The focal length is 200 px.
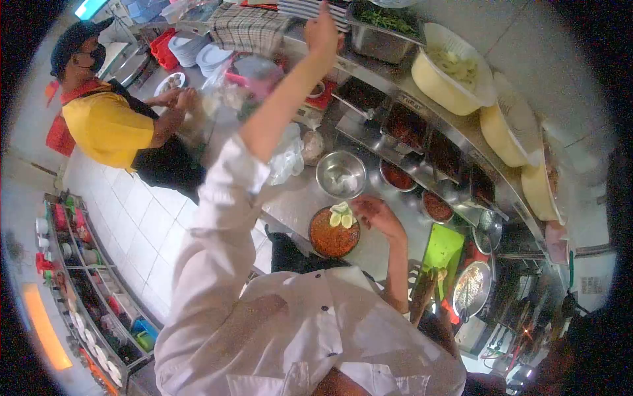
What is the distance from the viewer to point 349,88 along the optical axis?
0.586 metres

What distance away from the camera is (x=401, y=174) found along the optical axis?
2.311 feet

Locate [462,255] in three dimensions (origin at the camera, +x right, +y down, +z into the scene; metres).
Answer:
(0.671, 0.253, 0.699)

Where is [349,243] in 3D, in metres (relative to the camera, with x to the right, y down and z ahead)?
(0.130, 0.157, 0.695)

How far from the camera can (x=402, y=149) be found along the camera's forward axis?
0.616 m

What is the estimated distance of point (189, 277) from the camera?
190 mm

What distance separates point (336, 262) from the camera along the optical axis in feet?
2.307

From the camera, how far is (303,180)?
0.767 meters

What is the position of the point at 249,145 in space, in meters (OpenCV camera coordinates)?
(-0.092, -0.079, 0.284)

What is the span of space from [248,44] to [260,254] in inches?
55.21

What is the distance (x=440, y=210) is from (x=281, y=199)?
62.0 cm

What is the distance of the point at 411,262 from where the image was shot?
723 millimetres

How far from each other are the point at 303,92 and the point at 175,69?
1.170 m

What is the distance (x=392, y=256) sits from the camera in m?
0.430

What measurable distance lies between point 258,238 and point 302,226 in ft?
3.080

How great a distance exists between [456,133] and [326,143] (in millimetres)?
470

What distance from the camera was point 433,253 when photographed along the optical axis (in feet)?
2.332

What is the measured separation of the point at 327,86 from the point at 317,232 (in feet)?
1.905
